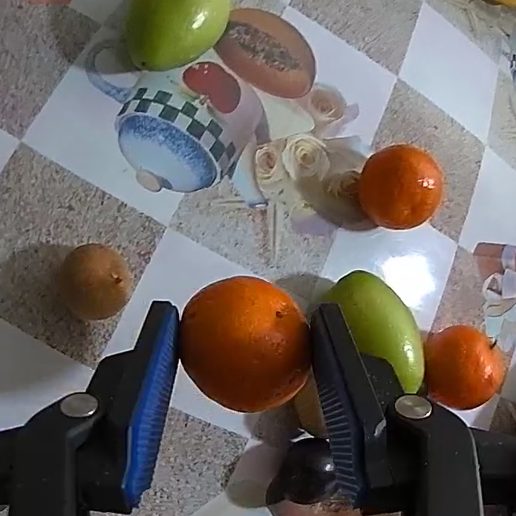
Give me the width of the small brown fruit seen at x=93, y=278, please. I need it in mm.

Something like 25 mm.

Between the small brown fruit seen at x=93, y=278 and the small orange seen at x=403, y=182, which is nearer the lens?

The small brown fruit is nearer the lens.

Depth estimate for the tangerine seen at x=464, y=367, please. I need it in mm.

I'd say 178 mm.

